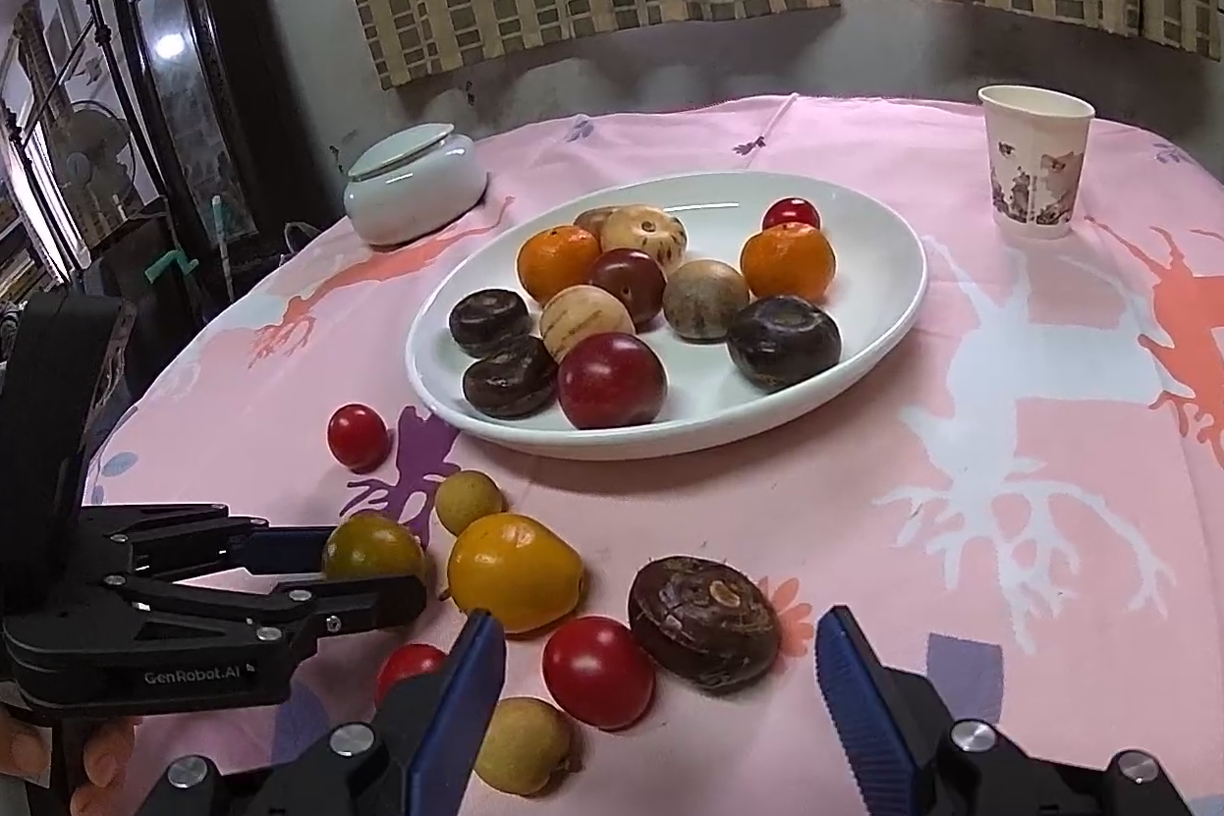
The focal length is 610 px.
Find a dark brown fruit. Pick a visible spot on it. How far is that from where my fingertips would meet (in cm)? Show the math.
Where the fingertips would meet: at (669, 631), depth ≈ 12.9 cm
Dark brown fruit: at (704, 623), depth ≈ 15.2 cm
Ahead = object depth − fingertip depth = 15.2 − 12.9 = 2.3 cm
Right of the fingertips ≈ 0.9 cm
Down from the fingertips ≈ 0.4 cm
Distance = √(ahead² + right² + down²) = √(2.3² + 0.9² + 0.4²) = 2.5 cm
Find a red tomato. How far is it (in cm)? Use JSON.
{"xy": [596, 672], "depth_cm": 15.1}
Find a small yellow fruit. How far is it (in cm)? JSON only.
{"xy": [523, 745], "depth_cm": 14.3}
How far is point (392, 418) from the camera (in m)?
0.289
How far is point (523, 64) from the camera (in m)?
0.980
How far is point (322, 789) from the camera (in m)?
0.061
